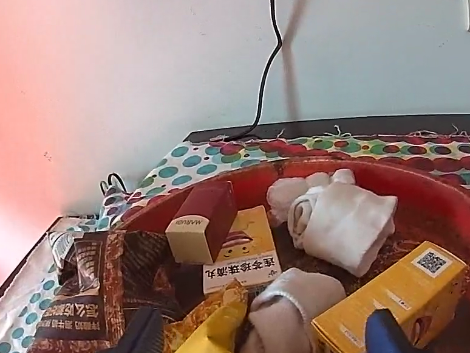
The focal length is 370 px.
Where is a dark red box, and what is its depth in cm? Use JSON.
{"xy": [203, 227], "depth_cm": 23.3}
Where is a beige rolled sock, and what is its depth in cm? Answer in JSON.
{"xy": [291, 315], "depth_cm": 18.5}
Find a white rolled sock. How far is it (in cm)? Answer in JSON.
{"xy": [337, 221], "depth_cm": 24.9}
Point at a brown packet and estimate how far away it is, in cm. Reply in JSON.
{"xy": [94, 297], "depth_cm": 18.1}
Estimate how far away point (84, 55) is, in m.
0.510
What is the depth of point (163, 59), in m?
0.497
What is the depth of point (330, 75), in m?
0.469
